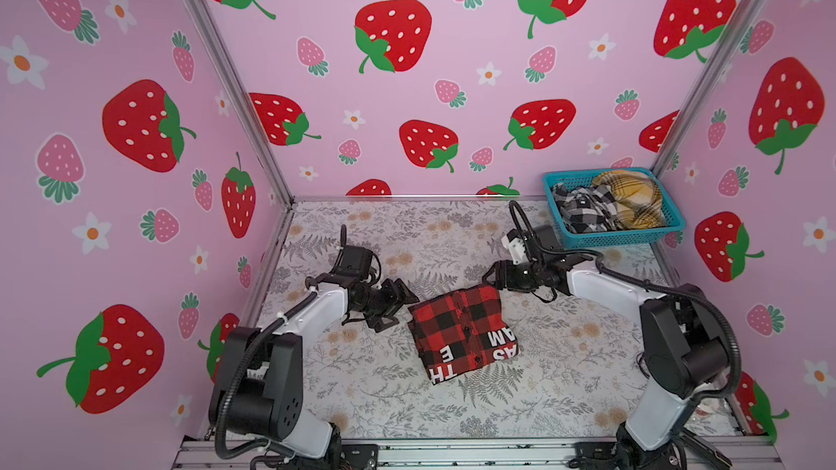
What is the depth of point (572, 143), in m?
1.116
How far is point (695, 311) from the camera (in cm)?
50.4
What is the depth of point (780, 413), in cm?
75.6
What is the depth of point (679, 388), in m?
0.494
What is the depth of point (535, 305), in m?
0.988
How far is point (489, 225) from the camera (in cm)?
117.4
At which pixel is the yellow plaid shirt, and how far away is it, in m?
(638, 199), 1.086 m
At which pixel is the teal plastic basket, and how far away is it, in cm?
(631, 205), 110.0 cm
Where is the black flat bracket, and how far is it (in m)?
(722, 463), 0.739 m
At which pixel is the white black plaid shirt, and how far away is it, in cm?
(595, 202), 110.1 cm
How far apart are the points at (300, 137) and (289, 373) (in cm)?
81.6
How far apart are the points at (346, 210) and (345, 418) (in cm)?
62.5
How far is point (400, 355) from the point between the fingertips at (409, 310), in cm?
11.3
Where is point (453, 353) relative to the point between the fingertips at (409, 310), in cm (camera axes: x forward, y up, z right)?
-4.8, -8.7, 10.6
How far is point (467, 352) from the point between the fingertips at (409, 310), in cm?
16.9
